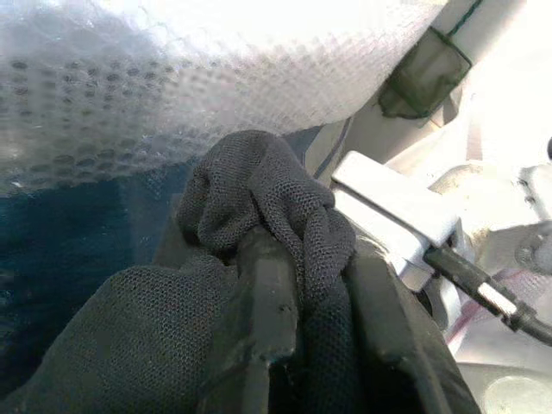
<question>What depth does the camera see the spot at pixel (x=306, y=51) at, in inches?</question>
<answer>approx. 7.8in</answer>
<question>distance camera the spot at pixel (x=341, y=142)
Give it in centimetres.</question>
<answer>approx. 42.4cm</answer>
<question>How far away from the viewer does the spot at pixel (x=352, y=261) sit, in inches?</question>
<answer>approx. 3.0in</answer>
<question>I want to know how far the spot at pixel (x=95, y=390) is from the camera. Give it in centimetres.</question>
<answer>approx. 7.3cm</answer>
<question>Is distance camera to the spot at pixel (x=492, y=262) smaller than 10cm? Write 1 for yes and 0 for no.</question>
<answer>0</answer>
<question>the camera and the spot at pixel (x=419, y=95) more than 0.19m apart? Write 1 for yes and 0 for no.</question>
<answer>1</answer>
